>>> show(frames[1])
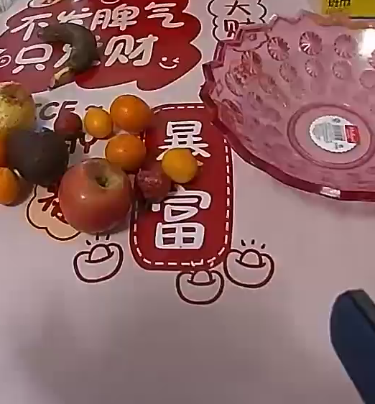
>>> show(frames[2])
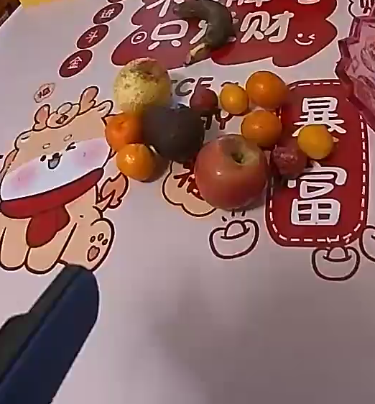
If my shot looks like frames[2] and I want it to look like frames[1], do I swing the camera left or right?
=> Right.
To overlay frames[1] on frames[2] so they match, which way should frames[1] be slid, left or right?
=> Right.
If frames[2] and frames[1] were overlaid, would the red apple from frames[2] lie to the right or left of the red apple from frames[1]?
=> Right.
